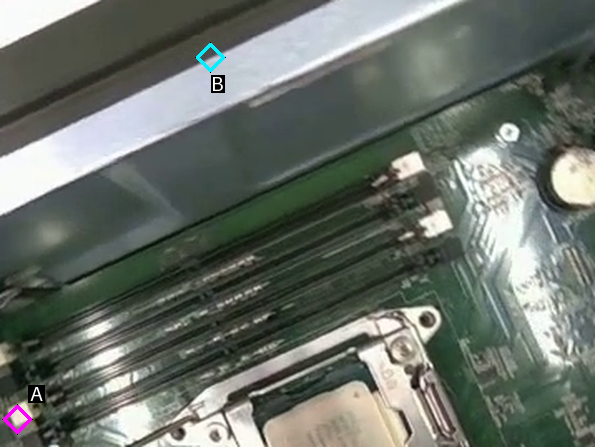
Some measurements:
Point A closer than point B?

no

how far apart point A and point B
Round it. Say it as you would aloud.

seventeen centimetres

